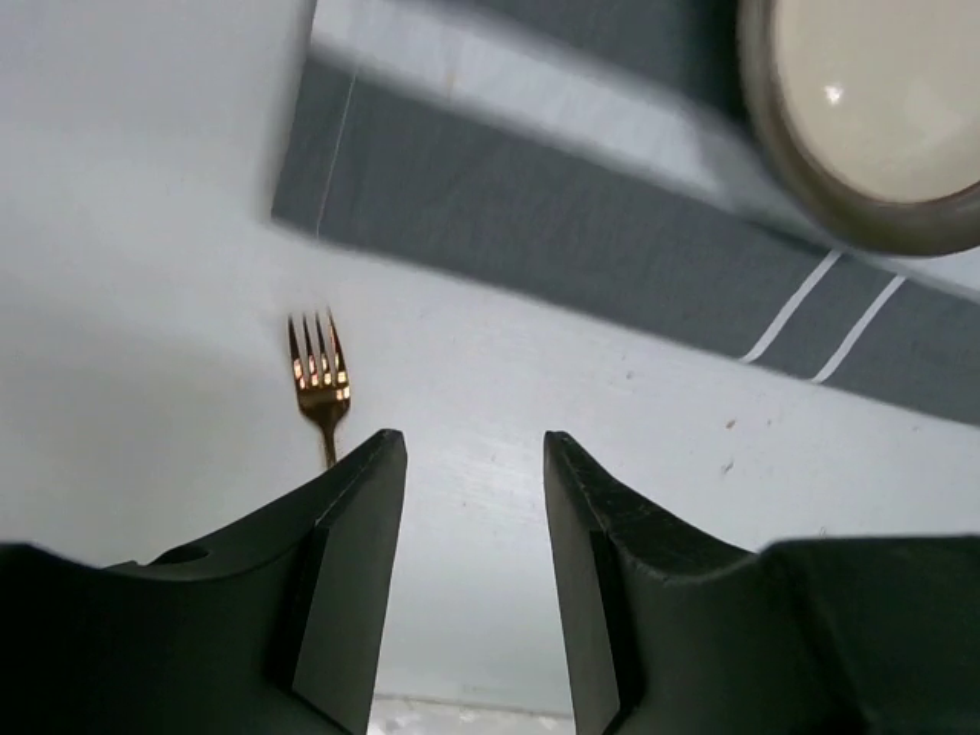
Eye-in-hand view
- side shift to align with the fork at (322, 382): 7 cm to the left
- forward distance from the jaw tips along the gripper's pointing direction to the fork at (322, 382): 9 cm
